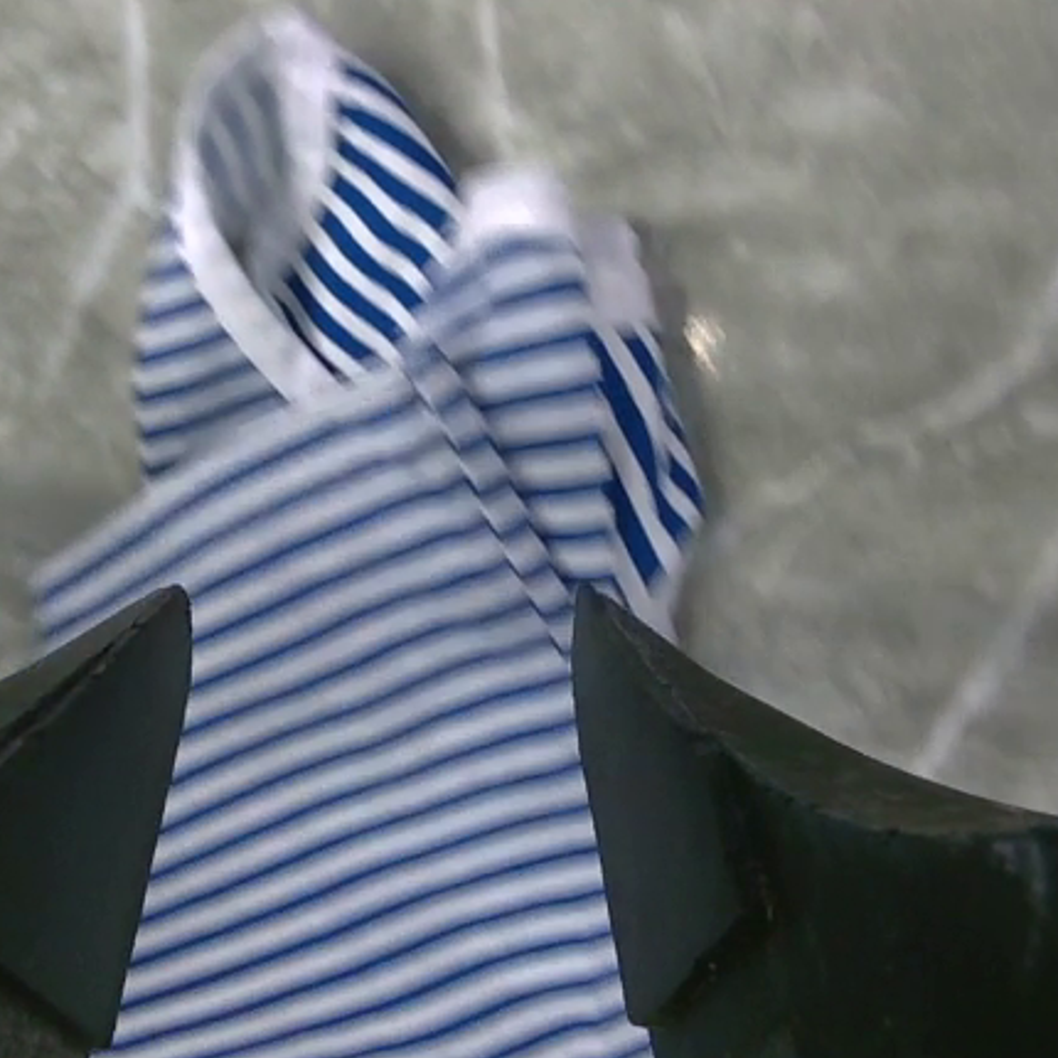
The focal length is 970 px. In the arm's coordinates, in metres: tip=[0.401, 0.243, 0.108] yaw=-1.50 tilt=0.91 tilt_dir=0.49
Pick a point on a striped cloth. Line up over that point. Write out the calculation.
Striped cloth: at (409, 431)
Going straight down, the gripper lands at: (511, 570)
Gap right in the picture ≈ -0.020 m
Gap up in the picture ≈ 0.027 m
Picture right, in the arm's axes = (cos(yaw), sin(yaw)) = (cos(-1.50), sin(-1.50)) = (0.071, -0.997)
Picture up, in the arm's axes = (-sin(yaw), cos(yaw)) = (0.997, 0.071)
Move = gap right × picture right + gap up × picture up = -0.020 × (0.071, -0.997) + 0.027 × (0.997, 0.071) = (0.025, 0.022) m
Goal = tip + move = (0.401, 0.243) + (0.025, 0.022) = (0.426, 0.265) m
Distance to move = √(0.025² + 0.022²) = 0.033 m
Already lined up (within 0.02 m)? 0.033 ≥ 0.02, so no
